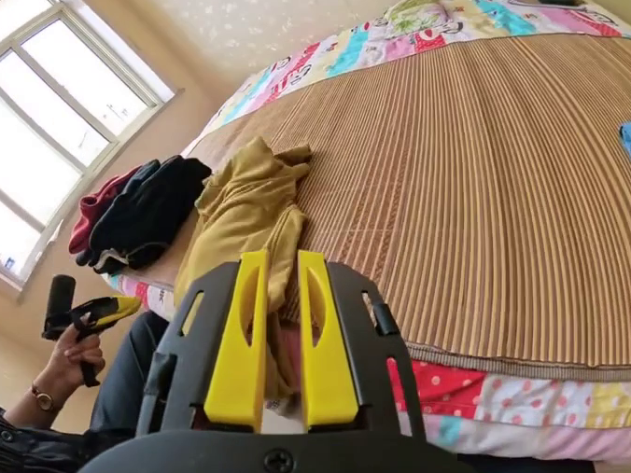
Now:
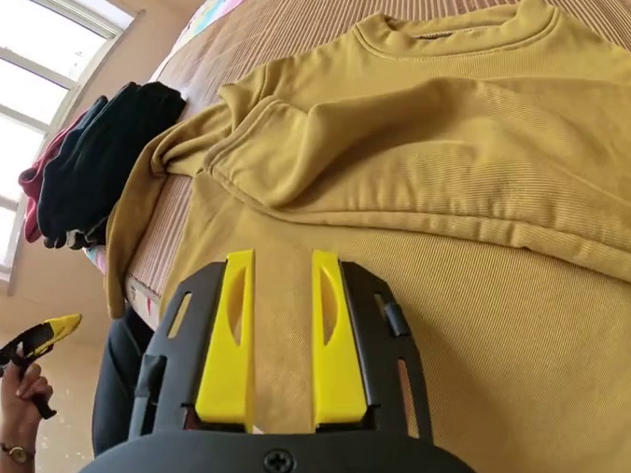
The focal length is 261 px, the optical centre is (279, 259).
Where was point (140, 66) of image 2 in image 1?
[175, 139]
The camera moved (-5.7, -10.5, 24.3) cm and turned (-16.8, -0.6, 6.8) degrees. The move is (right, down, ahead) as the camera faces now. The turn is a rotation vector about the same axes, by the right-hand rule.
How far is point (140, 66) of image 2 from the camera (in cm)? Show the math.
In image 1: (175, 139)
Lens distortion: too large to triangulate
Estimated depth ≈ 140.8 cm
